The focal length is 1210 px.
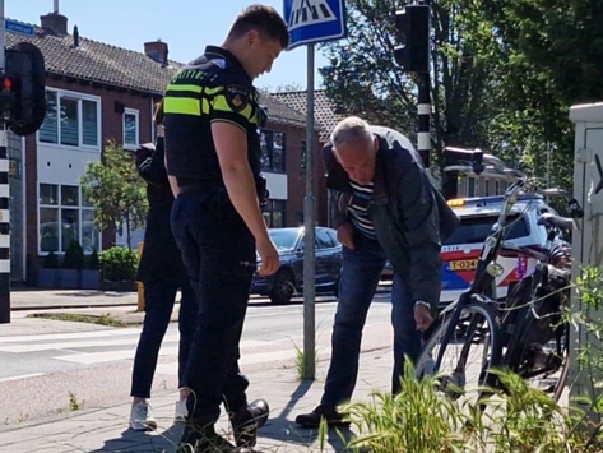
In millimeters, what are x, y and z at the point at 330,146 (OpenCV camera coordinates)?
(148, -411, 6261)

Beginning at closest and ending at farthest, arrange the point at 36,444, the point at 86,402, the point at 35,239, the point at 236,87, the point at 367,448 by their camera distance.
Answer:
the point at 367,448 < the point at 236,87 < the point at 36,444 < the point at 86,402 < the point at 35,239

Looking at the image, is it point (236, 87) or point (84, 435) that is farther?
point (84, 435)

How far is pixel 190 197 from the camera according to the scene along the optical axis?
15.7 ft

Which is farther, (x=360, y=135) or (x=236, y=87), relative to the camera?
(x=360, y=135)

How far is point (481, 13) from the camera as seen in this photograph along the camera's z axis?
22.2m

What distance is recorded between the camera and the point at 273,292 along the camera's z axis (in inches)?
941

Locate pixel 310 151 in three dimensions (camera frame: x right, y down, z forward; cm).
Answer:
(6, -54, 873)

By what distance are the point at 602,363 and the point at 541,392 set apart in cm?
18

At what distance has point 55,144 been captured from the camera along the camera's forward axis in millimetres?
39232

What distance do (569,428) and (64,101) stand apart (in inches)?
1495

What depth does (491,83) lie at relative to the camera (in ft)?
135

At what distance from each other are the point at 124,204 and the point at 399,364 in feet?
91.9

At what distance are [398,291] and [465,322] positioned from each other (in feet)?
1.73

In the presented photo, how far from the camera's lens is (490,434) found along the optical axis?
3.37 meters

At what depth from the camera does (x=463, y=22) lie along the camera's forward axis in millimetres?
24196

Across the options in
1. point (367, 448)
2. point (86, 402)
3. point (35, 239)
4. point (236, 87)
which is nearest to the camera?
point (367, 448)

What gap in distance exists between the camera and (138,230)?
3531 centimetres

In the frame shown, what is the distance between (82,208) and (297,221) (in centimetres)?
1668

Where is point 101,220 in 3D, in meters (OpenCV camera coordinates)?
(-5.68, -0.19, 34.01)

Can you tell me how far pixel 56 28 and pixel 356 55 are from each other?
11.9m

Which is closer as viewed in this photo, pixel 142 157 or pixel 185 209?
pixel 185 209

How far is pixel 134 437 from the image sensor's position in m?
5.92
